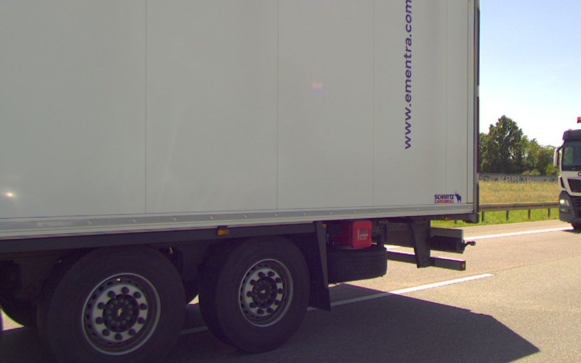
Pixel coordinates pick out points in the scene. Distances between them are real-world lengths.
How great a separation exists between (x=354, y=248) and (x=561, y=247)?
936 centimetres

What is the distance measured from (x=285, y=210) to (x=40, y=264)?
252 cm

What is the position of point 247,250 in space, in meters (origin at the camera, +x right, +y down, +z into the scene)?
(-0.39, 0.61, 5.06)

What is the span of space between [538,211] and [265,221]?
27.4 m

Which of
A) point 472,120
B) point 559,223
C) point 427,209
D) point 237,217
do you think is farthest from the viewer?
point 559,223

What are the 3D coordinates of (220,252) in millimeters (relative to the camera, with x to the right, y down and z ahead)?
(-895, 875, 7088)

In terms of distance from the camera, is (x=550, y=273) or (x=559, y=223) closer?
(x=550, y=273)

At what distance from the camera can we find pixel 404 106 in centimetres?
592

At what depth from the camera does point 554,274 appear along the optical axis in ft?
29.2

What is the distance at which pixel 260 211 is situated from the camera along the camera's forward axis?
4.88 m

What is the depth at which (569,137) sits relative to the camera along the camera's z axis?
18662 mm

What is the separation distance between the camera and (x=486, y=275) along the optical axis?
884cm

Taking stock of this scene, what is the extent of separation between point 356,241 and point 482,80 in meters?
2.63

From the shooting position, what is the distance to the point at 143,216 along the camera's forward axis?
13.4 feet

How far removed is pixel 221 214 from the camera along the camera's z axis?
4486 mm

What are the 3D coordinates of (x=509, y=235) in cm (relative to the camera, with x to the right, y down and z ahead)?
(659, 155, 1618)

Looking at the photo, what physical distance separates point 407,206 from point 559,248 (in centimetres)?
862

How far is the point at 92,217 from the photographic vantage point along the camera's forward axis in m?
4.13

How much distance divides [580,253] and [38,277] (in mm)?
10688

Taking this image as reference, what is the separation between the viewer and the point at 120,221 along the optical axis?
400 centimetres

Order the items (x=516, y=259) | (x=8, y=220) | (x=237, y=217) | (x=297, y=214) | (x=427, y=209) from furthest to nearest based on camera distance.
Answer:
1. (x=516, y=259)
2. (x=427, y=209)
3. (x=297, y=214)
4. (x=237, y=217)
5. (x=8, y=220)

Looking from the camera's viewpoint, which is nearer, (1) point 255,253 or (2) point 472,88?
(1) point 255,253

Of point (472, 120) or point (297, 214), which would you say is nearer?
point (297, 214)
